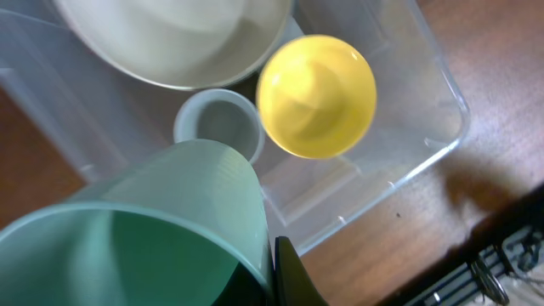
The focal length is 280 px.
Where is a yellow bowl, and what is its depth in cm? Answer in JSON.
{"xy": [316, 88], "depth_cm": 31.7}
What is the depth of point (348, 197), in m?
0.372
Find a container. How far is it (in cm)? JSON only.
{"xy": [104, 114], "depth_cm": 31.9}
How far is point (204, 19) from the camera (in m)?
0.295
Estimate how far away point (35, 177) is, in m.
0.321
